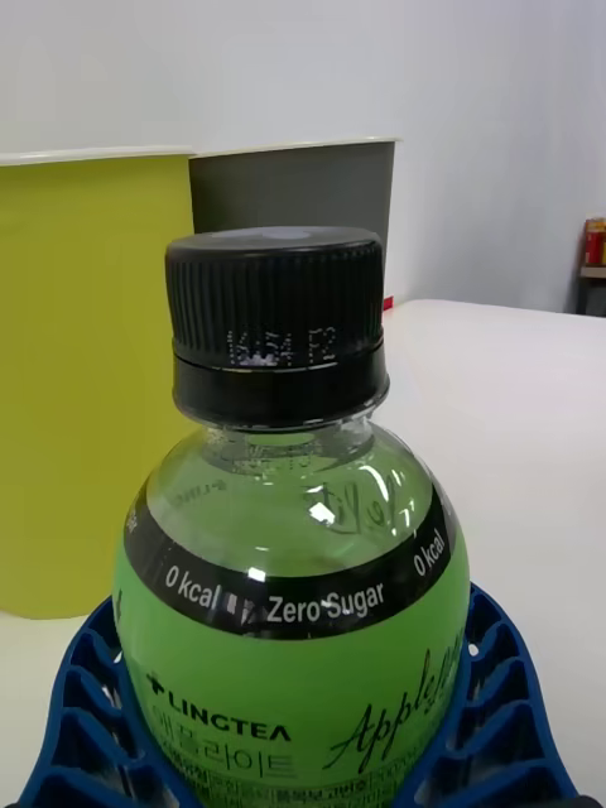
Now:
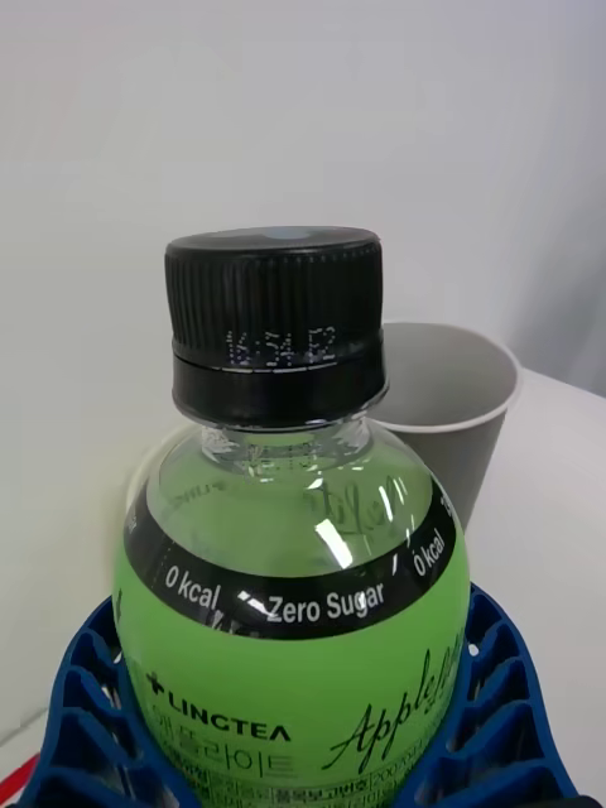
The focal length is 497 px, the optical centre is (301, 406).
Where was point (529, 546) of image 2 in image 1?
[459, 414]
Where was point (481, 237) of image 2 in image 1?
[362, 104]
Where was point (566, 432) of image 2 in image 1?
[490, 332]
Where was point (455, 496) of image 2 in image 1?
hidden
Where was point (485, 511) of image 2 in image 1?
[401, 394]
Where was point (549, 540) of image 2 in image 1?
[483, 407]
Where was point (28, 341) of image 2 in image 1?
out of view
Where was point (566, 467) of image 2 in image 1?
[494, 354]
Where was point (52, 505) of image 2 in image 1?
out of view
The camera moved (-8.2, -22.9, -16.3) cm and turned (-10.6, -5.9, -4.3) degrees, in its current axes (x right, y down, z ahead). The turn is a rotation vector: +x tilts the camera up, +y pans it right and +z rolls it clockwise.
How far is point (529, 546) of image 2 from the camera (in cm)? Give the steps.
Same point in image 1: (459, 414)
Lens distortion: small
With the camera's turn undone = (459, 414) rotated by (10.6, 5.9, 4.3) degrees = (522, 334)
Shift in y = 334 - 546 = -212 px
Pixels from centre = 334 - 406 = -72 px
Depth = (focal length * move down - pixels from centre * move ahead) / shift = (497 * (-22.9) - (-72) * (-16.3)) / (-212) = (-11381.3 - 1173.6) / (-212) = -12554.9 / (-212) = 59.2 cm
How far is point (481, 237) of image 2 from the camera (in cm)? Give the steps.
Same point in image 1: (362, 104)
Lens distortion: small
With the camera's turn undone = (362, 104) rotated by (10.6, 5.9, 4.3) degrees = (459, -40)
Shift in y = -40 - 237 = -277 px
Pixels from centre = -40 - 406 = -446 px
Depth = (focal length * move down - pixels from centre * move ahead) / shift = (497 * (-22.9) - (-446) * (-16.3)) / (-277) = (-11381.3 - 7269.8) / (-277) = -18651.1 / (-277) = 67.3 cm
